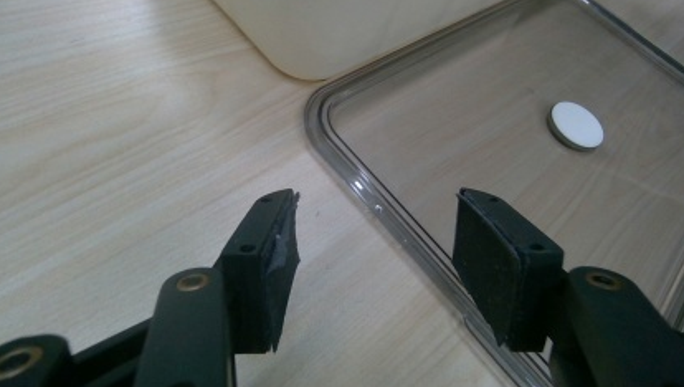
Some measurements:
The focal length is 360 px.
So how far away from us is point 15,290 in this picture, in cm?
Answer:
About 12 cm.
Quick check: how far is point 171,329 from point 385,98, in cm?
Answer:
About 17 cm, straight-line.
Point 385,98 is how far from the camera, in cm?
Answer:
Roughly 20 cm.
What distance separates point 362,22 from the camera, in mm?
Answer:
Looks like 171 mm.
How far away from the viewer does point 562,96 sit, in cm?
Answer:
Roughly 24 cm.
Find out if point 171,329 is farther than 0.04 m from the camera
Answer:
yep
